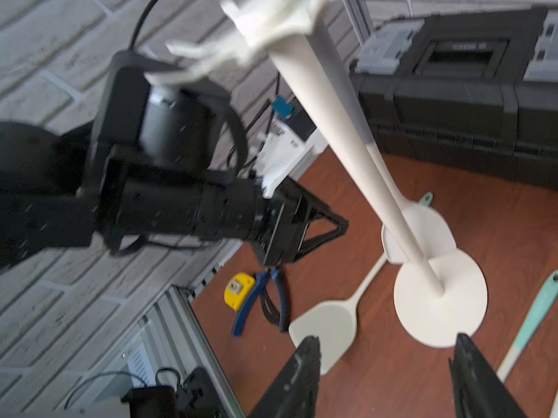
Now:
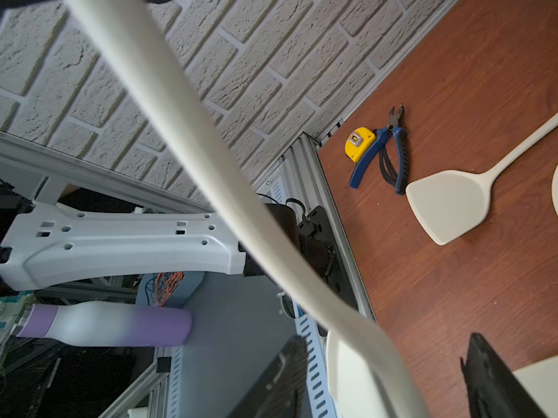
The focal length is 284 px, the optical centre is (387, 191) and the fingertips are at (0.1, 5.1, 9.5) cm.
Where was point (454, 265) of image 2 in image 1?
[338, 387]
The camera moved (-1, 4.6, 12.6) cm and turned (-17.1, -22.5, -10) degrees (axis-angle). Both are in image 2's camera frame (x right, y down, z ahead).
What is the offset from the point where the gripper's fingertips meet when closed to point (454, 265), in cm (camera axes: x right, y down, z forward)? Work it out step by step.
In image 1: (338, 387)
Lens distortion: small, but non-square pixels can throw off triangulation
Depth ≈ 34.2 cm
Right of the camera ≈ 8.1 cm
Down from the camera ≈ 8.4 cm
From the fingertips = (right, down, depth) - fingertips = (8.1, 8.4, 34.2) - (0.1, 5.1, 9.5) = (8.0, 3.3, 24.7) cm
Between the fingers? no
